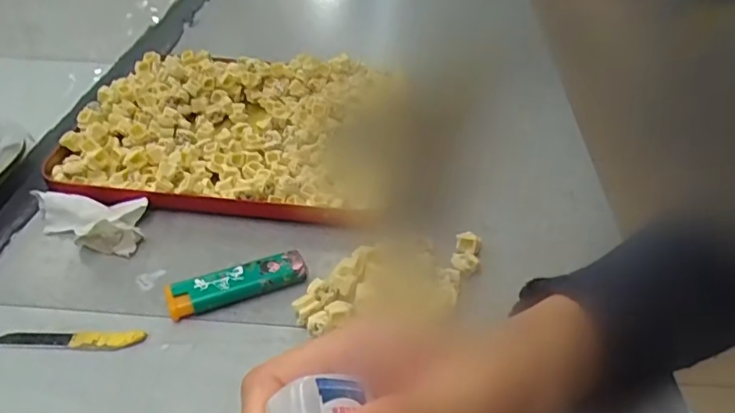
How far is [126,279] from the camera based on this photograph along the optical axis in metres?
0.35

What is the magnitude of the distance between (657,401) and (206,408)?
0.22m

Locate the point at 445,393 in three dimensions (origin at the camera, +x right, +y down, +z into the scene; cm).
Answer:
(2.4, 5.7, 17.8)

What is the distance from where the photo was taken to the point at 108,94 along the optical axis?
46.8cm

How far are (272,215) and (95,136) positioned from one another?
159 mm

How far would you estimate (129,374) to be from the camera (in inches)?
11.62

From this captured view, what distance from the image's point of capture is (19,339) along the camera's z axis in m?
0.31

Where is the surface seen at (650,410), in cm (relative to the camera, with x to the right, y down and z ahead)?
(13.9, 10.0, 28.5)

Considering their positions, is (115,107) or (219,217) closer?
(219,217)

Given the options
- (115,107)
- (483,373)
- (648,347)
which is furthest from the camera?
(115,107)

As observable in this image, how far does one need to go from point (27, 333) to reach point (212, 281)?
0.329 ft

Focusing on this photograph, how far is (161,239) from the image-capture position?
37.5 centimetres

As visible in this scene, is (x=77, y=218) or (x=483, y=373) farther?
(x=77, y=218)

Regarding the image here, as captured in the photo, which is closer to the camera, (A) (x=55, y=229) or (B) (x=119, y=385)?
(B) (x=119, y=385)

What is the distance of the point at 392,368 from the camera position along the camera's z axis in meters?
0.19

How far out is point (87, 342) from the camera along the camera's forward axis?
0.31 metres

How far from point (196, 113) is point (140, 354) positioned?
0.780ft

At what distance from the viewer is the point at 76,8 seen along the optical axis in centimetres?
79.0

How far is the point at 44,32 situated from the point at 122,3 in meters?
0.11

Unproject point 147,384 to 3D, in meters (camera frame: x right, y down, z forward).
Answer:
(-0.111, 0.090, 0.292)

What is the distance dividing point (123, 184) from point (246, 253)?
0.10 m

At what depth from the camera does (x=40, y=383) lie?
0.29 m

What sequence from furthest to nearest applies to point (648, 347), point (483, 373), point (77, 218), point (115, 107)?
point (115, 107), point (77, 218), point (648, 347), point (483, 373)
